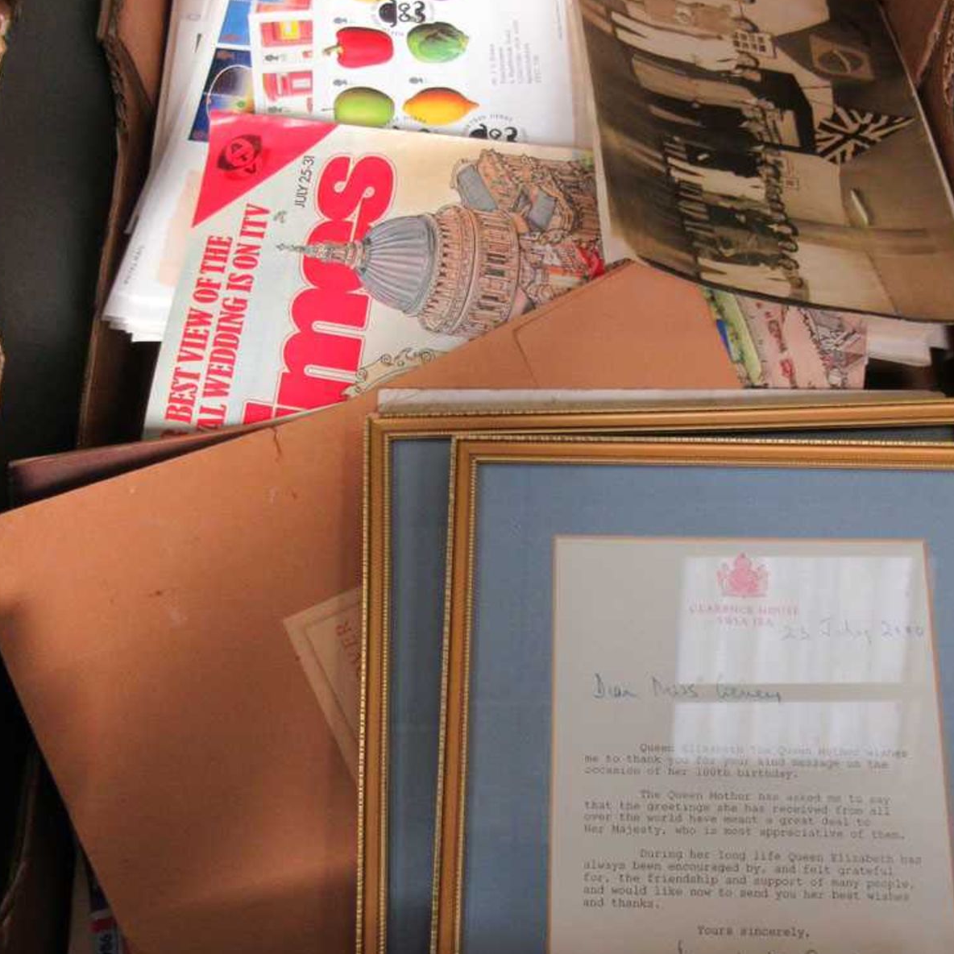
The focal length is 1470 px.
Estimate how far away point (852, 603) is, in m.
0.595
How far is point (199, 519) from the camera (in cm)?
64.1
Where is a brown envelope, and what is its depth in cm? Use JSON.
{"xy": [255, 668], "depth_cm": 63.2}
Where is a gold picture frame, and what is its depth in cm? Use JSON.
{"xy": [379, 634], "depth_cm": 59.8}
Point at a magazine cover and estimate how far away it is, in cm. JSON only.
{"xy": [356, 263], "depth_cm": 70.4}
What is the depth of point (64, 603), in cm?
62.7
